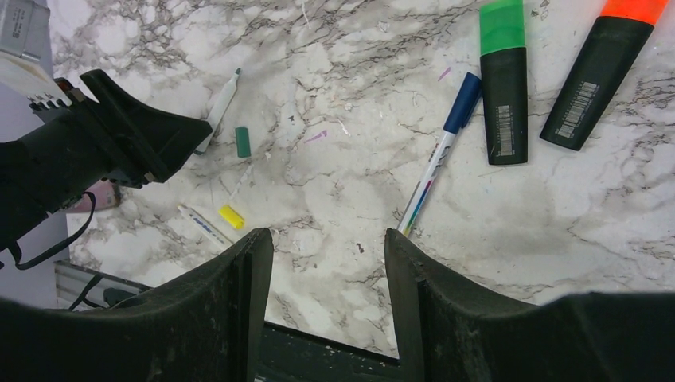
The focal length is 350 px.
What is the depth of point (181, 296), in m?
0.08
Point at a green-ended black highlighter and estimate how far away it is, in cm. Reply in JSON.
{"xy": [502, 15], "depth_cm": 21.7}
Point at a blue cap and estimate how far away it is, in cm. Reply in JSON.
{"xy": [470, 93], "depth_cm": 23.6}
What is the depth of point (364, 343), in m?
0.31
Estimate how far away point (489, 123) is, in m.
0.23
